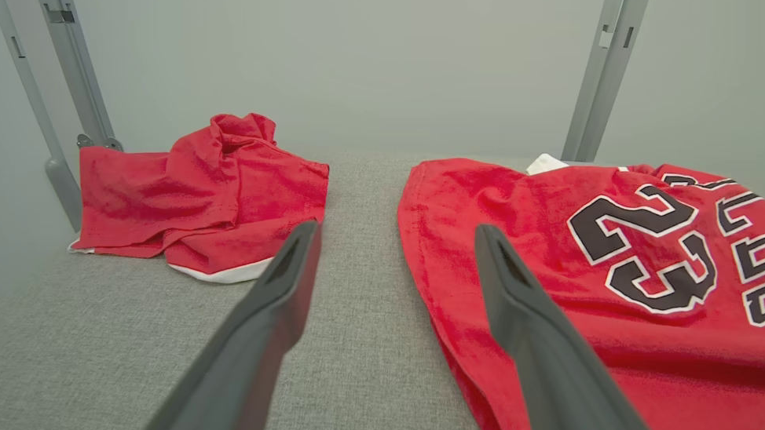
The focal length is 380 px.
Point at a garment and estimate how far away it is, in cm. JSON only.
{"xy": [206, 202], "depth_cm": 30.7}
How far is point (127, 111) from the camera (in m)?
0.808
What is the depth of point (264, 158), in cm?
34.7
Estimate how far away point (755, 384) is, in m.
0.206
